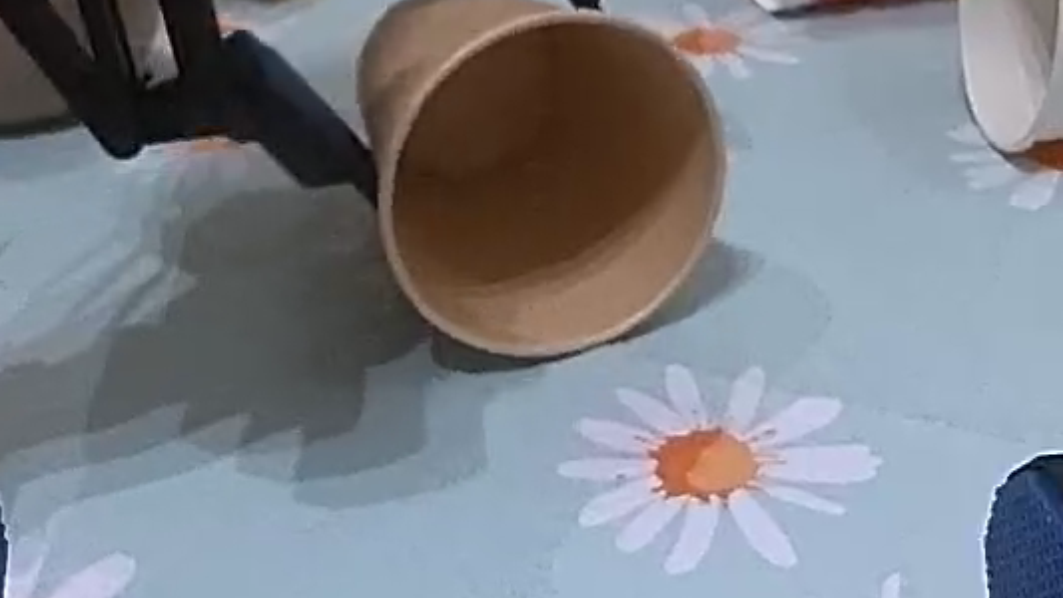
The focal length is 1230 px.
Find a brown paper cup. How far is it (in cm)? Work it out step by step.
Pixel: (543, 146)
Endpoints: (380, 190), (720, 134)
Span in pixels = √((720 - 380)² + (190 - 134)²) = 345 px
True span ≈ 7.7 cm
Depth = focal length × true span / span in pixels = 1230 × 7.7 / 345 = 27.5 cm
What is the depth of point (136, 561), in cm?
20.6
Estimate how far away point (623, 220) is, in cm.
26.4
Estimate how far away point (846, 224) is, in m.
0.28
